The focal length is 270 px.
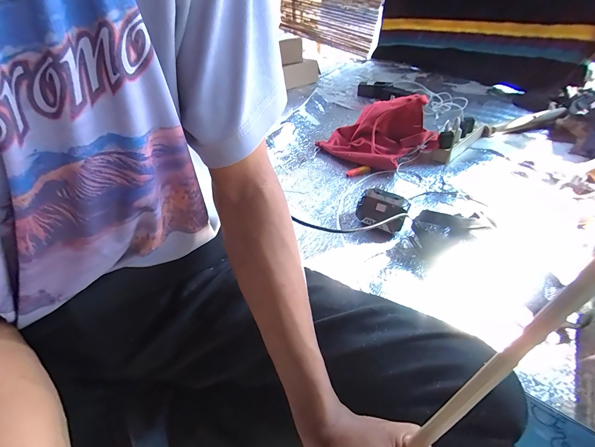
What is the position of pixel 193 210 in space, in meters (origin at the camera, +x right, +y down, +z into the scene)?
(-0.100, -0.012, 0.254)

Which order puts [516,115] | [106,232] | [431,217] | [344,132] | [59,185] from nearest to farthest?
[59,185]
[106,232]
[431,217]
[344,132]
[516,115]

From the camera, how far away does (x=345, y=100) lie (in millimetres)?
1238

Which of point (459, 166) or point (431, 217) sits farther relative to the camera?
point (459, 166)

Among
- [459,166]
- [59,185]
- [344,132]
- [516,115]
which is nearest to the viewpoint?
[59,185]

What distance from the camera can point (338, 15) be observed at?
5.250 ft

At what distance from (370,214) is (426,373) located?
37.8cm

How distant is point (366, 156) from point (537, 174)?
0.44 metres

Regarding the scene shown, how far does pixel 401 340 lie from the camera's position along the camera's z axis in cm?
25.8

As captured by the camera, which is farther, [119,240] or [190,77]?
[119,240]

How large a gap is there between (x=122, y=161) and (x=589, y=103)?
1431 mm

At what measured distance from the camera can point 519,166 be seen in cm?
72.3

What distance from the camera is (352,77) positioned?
1390mm

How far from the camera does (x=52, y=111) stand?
15.6cm

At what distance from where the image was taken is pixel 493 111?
102.6 cm

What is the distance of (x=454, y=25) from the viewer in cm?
129.7

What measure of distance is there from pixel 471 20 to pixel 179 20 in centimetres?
152.8

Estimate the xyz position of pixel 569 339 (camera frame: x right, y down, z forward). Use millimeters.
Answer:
(425, 181, 414)

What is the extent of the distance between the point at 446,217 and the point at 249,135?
0.44 m

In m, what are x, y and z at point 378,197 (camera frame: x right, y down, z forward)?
(0.175, -0.057, 0.572)

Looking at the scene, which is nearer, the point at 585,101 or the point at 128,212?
the point at 128,212

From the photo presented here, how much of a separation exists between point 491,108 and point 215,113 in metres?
1.21

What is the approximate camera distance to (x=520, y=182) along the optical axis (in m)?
0.72
